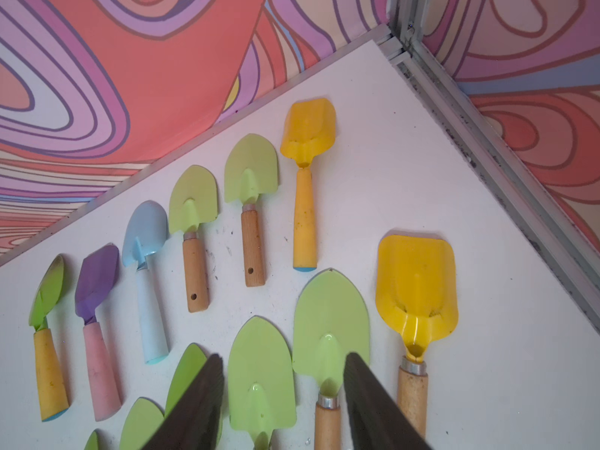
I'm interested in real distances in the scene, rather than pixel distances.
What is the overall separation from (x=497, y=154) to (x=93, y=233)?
0.561 metres

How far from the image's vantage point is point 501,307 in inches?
9.25

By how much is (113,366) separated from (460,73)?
0.555 m

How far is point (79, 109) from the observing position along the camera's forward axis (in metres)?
0.291

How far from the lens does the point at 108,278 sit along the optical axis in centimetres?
31.7

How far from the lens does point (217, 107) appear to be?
0.362 m

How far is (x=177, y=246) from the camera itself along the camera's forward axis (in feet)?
1.073

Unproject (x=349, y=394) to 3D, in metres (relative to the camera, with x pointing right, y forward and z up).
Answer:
(0.017, 0.090, -0.055)

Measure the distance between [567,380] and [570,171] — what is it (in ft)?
0.572

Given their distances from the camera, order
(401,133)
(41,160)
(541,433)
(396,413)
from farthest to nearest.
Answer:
(41,160) → (401,133) → (541,433) → (396,413)

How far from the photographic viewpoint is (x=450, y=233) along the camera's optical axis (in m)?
0.260

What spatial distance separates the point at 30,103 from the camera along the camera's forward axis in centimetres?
26.6

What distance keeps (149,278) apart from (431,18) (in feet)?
1.528

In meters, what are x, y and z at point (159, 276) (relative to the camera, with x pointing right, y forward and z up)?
(-0.186, 0.320, -0.064)

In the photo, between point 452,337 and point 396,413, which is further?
point 452,337

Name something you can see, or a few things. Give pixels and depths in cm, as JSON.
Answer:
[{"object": "yellow shovel", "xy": [416, 288], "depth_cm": 23.3}]

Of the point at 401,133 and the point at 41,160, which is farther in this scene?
the point at 41,160

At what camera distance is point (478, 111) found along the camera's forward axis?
1.081 feet
